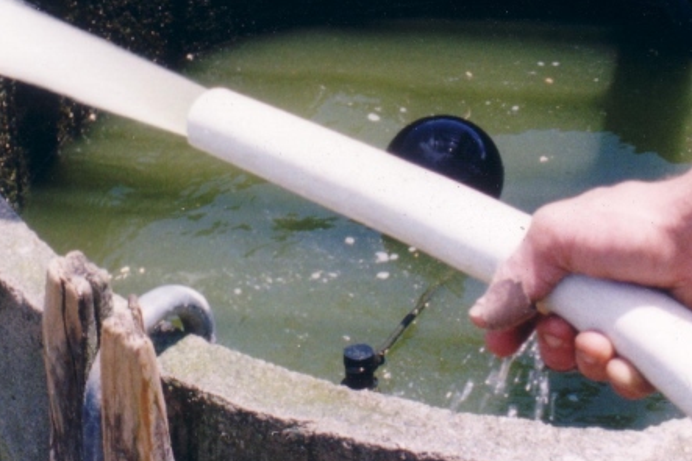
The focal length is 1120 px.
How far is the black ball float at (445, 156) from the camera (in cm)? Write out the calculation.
Edge pixels: (393, 136), (504, 183)
True size: about 32.0 cm
Apparent size = sqrt((504 - 393)^2 + (183 - 136)^2) = 121 px
Distance from the camera = focal length * true size / apparent size = 1120 * 32.0 / 121 = 296.2 cm
